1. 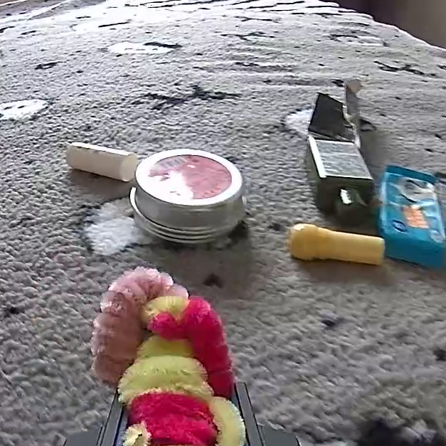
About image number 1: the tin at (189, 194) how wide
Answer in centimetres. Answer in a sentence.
The physical width of the tin at (189, 194) comes out to 6.7 centimeters.
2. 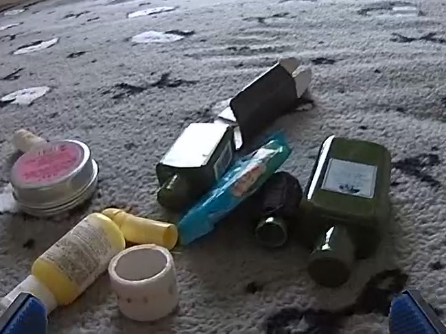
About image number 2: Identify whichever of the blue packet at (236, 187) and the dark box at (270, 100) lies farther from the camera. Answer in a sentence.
Between the blue packet at (236, 187) and the dark box at (270, 100), the greater distance from the camera belongs to the dark box.
